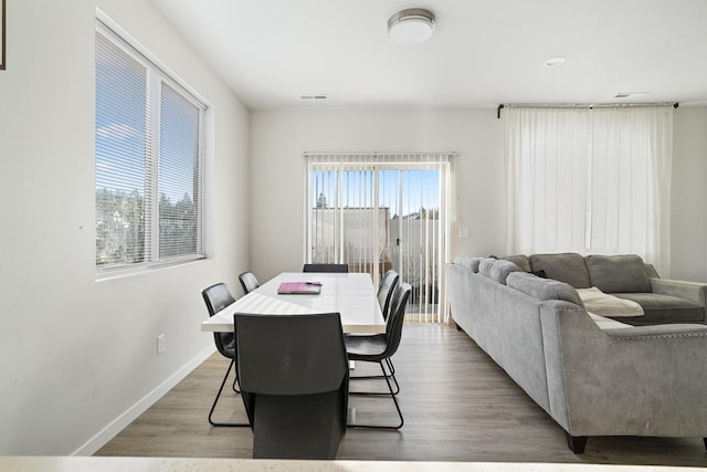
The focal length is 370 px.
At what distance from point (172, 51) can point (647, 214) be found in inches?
209

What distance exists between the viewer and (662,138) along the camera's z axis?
446 centimetres

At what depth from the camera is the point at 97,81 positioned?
204 centimetres

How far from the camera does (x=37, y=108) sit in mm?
1595

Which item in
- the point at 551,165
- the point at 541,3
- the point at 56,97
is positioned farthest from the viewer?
the point at 551,165

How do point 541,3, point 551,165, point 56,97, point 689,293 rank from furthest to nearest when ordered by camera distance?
1. point 551,165
2. point 689,293
3. point 541,3
4. point 56,97

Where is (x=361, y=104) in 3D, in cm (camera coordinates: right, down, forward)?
(10, -157, 446)

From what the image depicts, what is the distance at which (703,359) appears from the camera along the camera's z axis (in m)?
1.85

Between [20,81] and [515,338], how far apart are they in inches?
113

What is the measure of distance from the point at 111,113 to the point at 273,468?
2.38 m

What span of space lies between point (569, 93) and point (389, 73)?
2104mm

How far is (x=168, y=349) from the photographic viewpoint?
2699 mm

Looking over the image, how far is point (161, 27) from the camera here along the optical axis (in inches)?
102

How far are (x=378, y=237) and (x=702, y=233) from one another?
392 centimetres

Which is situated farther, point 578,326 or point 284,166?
point 284,166

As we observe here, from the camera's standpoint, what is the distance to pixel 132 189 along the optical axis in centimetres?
239

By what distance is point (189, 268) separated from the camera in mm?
3000

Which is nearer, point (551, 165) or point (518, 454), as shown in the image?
point (518, 454)

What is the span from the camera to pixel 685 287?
3758 millimetres

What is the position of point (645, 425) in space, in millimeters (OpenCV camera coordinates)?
(1459, 943, 1862)

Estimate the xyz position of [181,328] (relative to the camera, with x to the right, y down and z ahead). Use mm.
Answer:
(-1333, 720, 2895)

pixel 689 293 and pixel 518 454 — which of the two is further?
pixel 689 293

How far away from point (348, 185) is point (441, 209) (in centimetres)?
120
